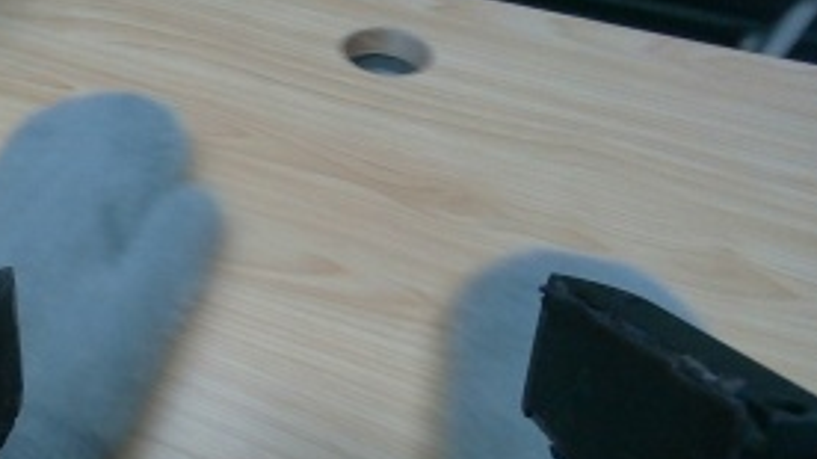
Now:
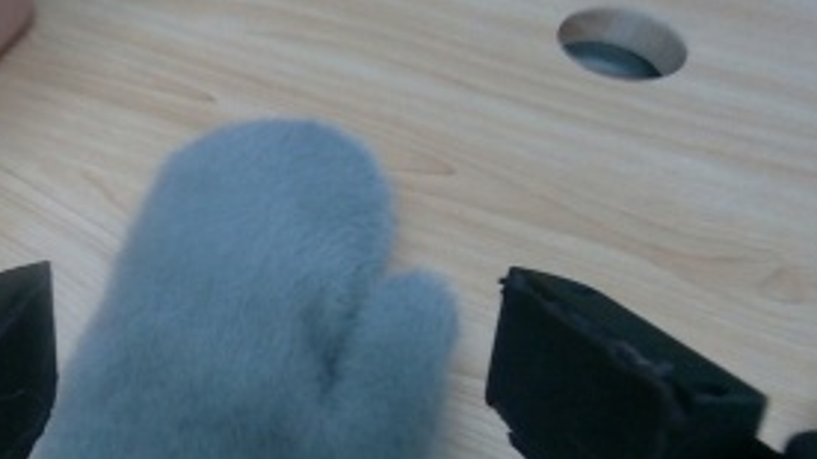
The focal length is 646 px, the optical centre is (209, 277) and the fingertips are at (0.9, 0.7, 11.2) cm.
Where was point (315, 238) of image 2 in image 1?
[119, 164]
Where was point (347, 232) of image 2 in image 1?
[144, 161]
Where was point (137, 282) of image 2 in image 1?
out of view
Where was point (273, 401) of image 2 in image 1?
[70, 257]
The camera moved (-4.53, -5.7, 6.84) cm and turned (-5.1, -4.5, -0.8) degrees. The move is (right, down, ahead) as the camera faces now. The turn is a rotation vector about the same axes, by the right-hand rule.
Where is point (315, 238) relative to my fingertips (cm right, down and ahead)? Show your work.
Same point in image 1: (119, 164)
Lens distortion: small
Without the rotation = (119, 164) rotated by (5.1, 4.5, 0.8) degrees = (171, 104)
Disparity in x = 171 − 315 = -144 px
Pixels from centre = 171 − 209 = -38 px
Depth = (focal length × move right − pixels from centre × move ahead) / disparity = (646 × (-4.53) − (-38) × 6.84) / (-144) = (-2926.38 − (-259.92)) / (-144) = -2666.46 / (-144) = 18.5 cm
Right of the camera = (x − centre x) × depth / focal length = (315 − 209) × 18.5 / 646 = 3.0 cm
Down from the camera = (y − centre y) × depth / focal length = (238 − 277) × 18.5 / 646 = -1.1 cm
From the fingertips = (right, down, depth) − fingertips = (3.0, -1.1, 18.5) − (0.9, 0.7, 11.2) = (2.1, -1.8, 7.3) cm
Would the fingertips close on that exact spot? no
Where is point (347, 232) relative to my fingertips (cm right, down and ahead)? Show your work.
Same point in image 1: (144, 161)
Lens distortion: small
Without the rotation = (144, 161) rotated by (5.1, 4.5, 0.8) degrees = (196, 101)
Disparity in x = 196 − 347 = -151 px
Pixels from centre = 196 − 209 = -13 px
Depth = (focal length × move right − pixels from centre × move ahead) / disparity = (646 × (-4.53) − (-13) × 6.84) / (-151) = (-2926.38 − (-88.92)) / (-151) = -2837.46 / (-151) = 18.8 cm
Right of the camera = (x − centre x) × depth / focal length = (347 − 209) × 18.8 / 646 = 4.0 cm
Down from the camera = (y − centre y) × depth / focal length = (232 − 277) × 18.8 / 646 = -1.3 cm
From the fingertips = (right, down, depth) − fingertips = (4.0, -1.3, 18.8) − (0.9, 0.7, 11.2) = (3.1, -2.0, 7.6) cm
Would the fingertips close on that exact spot? no
